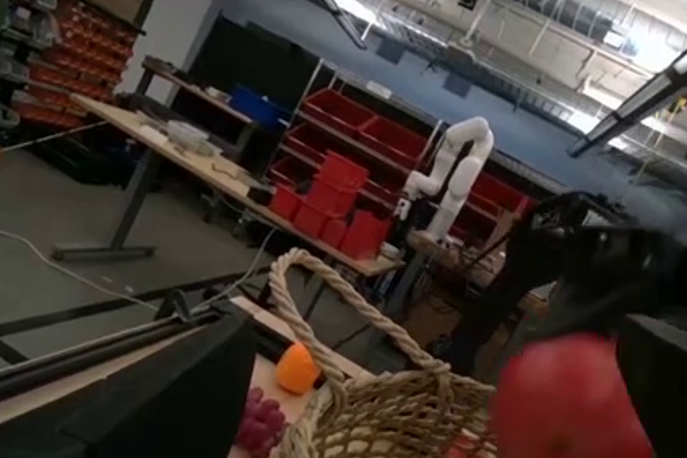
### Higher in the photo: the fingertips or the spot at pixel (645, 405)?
the fingertips

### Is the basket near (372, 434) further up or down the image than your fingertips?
down

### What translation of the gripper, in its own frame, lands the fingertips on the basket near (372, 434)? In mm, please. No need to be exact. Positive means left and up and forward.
[32, -243, 271]

